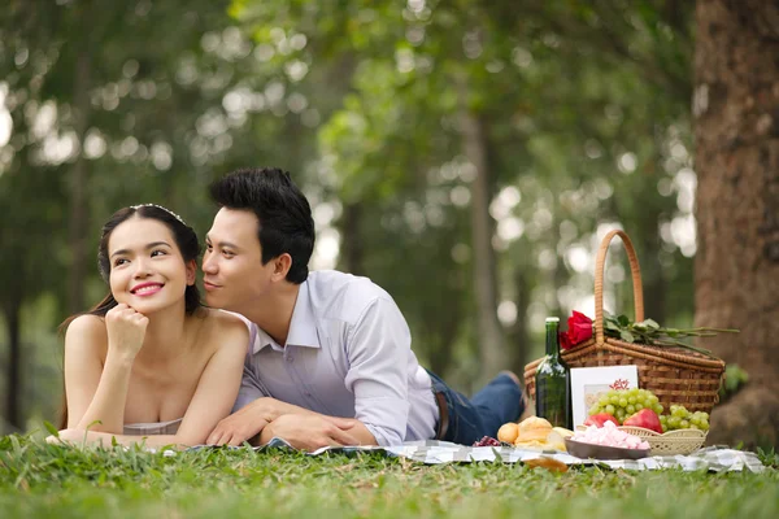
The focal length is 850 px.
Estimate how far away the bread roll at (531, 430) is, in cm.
439.1
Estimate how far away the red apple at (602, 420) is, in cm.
426.2
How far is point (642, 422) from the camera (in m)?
4.188
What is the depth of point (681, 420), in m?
4.379
